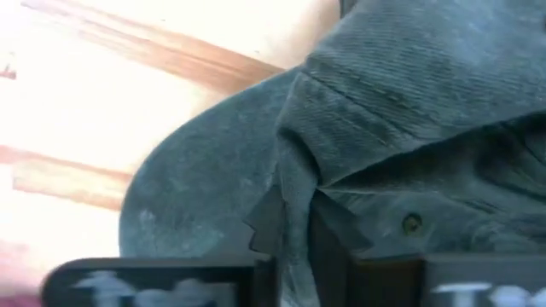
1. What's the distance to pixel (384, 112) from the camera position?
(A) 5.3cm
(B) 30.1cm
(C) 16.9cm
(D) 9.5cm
D
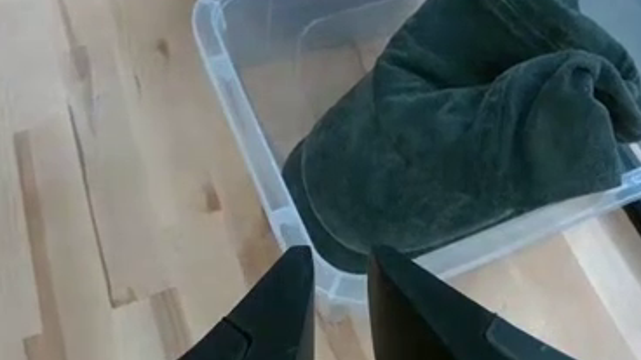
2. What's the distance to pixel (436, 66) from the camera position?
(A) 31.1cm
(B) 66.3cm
A
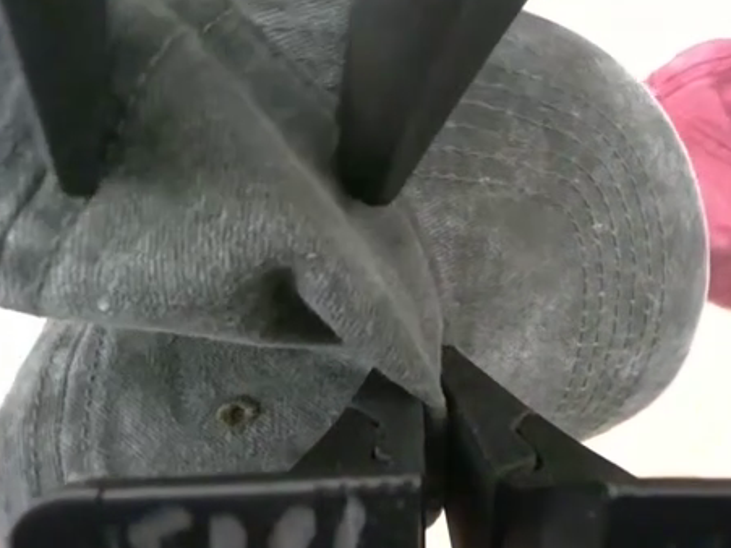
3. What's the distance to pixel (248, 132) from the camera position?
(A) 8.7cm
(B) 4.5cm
A
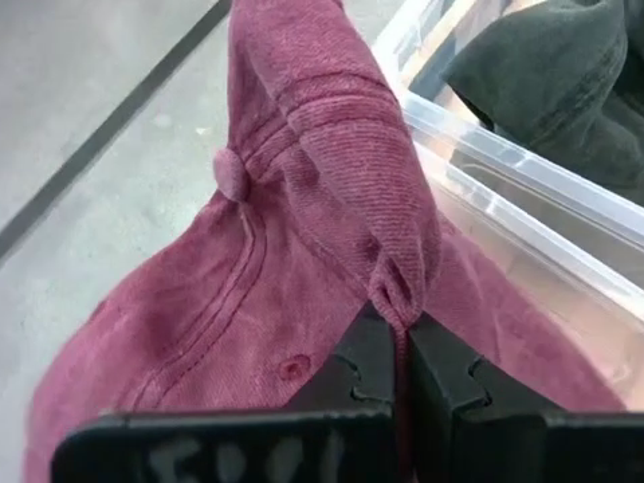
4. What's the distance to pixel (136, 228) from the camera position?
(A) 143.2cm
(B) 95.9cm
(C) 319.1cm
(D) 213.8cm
A
